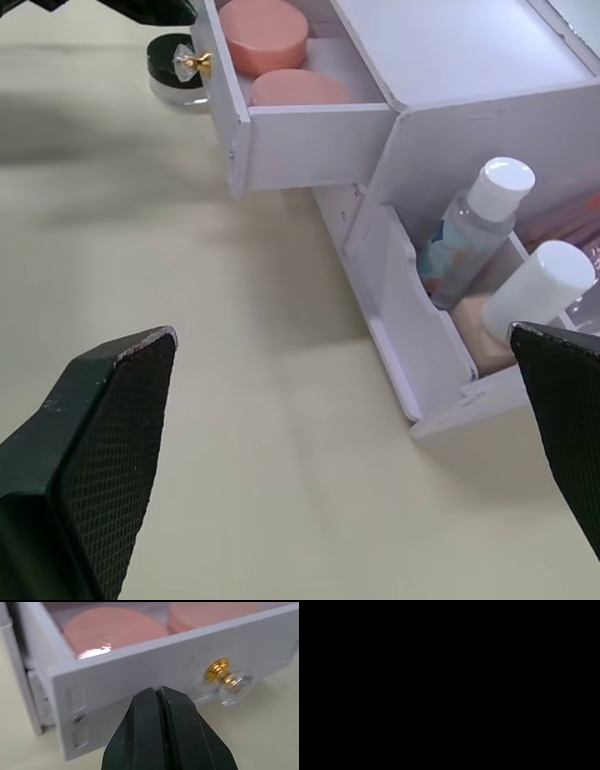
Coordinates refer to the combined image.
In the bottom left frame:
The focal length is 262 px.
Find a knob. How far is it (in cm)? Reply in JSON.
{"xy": [221, 672], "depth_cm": 11.3}
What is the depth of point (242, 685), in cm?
11.1
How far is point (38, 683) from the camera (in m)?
0.154
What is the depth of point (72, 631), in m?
0.127
